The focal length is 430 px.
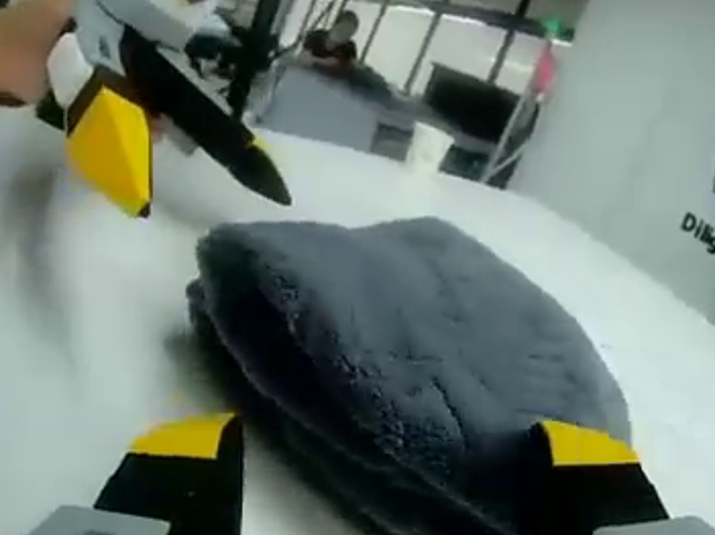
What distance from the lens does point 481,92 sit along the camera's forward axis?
330.8 centimetres

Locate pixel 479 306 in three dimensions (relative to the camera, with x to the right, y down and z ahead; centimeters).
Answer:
(5.8, 1.9, 19.8)

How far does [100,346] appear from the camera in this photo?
15.8 cm

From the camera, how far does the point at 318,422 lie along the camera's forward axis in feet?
0.437

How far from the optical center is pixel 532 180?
2.577 meters

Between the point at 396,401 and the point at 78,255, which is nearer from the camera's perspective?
the point at 396,401

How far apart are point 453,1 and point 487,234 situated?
432.2cm

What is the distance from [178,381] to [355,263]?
88mm

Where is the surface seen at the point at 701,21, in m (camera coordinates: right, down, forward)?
(2.085, -1.433, 1.648)

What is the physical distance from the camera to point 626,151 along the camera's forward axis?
2155mm

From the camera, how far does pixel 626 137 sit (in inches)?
84.32

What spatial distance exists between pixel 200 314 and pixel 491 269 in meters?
0.153

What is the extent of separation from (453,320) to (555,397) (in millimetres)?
55

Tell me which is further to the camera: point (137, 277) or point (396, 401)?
point (137, 277)

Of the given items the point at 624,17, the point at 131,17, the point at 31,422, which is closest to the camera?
the point at 31,422

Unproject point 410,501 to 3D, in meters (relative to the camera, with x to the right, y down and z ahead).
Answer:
(0.016, 0.077, 0.126)

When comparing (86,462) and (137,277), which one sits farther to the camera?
(137,277)

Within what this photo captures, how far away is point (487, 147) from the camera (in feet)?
8.601

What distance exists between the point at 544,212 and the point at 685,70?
6.505 ft

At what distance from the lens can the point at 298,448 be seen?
151mm

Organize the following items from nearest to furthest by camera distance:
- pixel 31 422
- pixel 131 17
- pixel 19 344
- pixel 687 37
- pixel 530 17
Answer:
1. pixel 31 422
2. pixel 19 344
3. pixel 131 17
4. pixel 687 37
5. pixel 530 17

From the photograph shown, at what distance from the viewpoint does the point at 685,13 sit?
5.612ft

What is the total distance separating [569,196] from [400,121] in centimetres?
118.5
